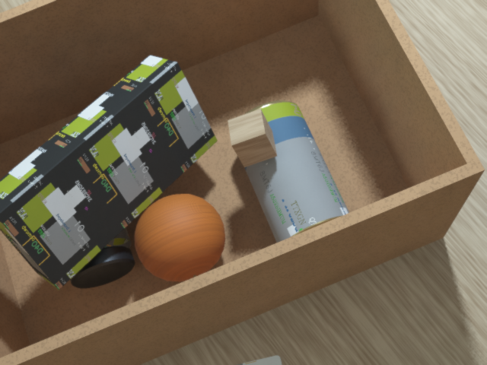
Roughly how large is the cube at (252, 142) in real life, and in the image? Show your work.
Actual span ~ 4.0 cm
Edges: (243, 115), (259, 161)
Span in the image = sqrt((259 - 243)**2 + (161 - 115)**2) = 49 px
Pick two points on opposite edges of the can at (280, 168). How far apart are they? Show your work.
Actual span ~ 6.3 cm
Edges: (251, 181), (319, 152)
Span in the image = sqrt((319 - 251)**2 + (181 - 152)**2) = 74 px
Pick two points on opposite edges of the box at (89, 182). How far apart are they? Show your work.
Actual span ~ 18.8 cm
Edges: (14, 247), (193, 95)
Span in the image = sqrt((193 - 14)**2 + (247 - 95)**2) = 235 px
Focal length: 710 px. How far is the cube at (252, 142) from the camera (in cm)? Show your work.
Distance from the camera = focal length * actual span / span in the image = 710 * 4.0 / 49 = 58.0 cm
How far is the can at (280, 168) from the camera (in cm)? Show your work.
Distance from the camera = focal length * actual span / span in the image = 710 * 6.3 / 74 = 60.4 cm
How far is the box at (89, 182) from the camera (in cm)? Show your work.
Distance from the camera = focal length * actual span / span in the image = 710 * 18.8 / 235 = 56.8 cm
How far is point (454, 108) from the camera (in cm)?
66.3
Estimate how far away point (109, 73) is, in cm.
65.9
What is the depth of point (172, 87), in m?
0.578
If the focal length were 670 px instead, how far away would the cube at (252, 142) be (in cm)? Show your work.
Distance from the camera = focal length * actual span / span in the image = 670 * 4.0 / 49 = 54.7 cm
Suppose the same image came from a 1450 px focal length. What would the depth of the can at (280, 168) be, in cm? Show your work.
Distance from the camera = focal length * actual span / span in the image = 1450 * 6.3 / 74 = 123.4 cm
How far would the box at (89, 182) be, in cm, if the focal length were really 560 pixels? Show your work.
Distance from the camera = focal length * actual span / span in the image = 560 * 18.8 / 235 = 44.8 cm
